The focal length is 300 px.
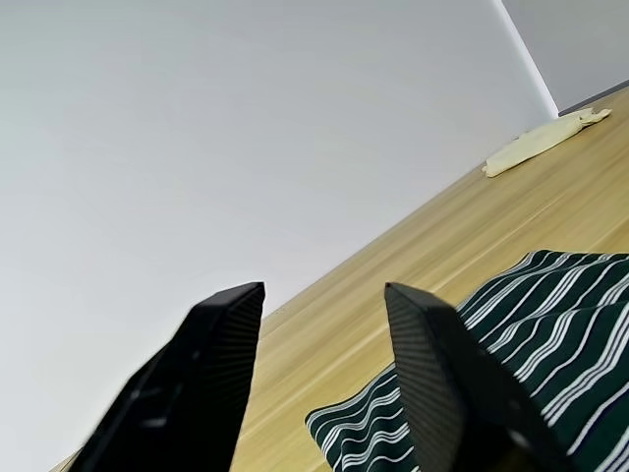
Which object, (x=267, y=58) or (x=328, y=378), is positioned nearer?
(x=328, y=378)

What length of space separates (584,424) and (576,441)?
0.011 metres

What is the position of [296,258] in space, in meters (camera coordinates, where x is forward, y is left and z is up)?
(0.675, 0.053, -0.006)

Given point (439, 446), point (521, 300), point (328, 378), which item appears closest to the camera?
point (439, 446)

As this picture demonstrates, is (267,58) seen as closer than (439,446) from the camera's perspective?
No

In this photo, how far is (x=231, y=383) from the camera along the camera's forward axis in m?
0.073

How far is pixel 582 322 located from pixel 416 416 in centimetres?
19.6

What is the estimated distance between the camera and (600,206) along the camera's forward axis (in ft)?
1.101

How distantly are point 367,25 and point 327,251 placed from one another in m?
0.511

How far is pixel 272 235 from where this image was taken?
657mm

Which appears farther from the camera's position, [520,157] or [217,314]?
[520,157]

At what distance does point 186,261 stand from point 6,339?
352 mm

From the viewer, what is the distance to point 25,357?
0.559 metres

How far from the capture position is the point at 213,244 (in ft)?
2.065

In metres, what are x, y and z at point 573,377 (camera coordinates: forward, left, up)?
(0.173, -0.148, -0.071)

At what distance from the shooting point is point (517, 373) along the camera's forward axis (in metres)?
0.199

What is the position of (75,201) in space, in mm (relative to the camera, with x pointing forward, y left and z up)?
(562, 461, 103)

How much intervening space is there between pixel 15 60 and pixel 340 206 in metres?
0.678

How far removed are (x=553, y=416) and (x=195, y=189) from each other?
0.633 m

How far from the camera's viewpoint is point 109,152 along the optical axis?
1.882ft

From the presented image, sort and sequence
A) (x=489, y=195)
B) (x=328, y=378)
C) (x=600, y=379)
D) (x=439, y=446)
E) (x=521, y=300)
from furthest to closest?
1. (x=489, y=195)
2. (x=328, y=378)
3. (x=521, y=300)
4. (x=600, y=379)
5. (x=439, y=446)

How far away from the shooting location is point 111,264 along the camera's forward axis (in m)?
0.586

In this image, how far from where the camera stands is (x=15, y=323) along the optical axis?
55.2cm
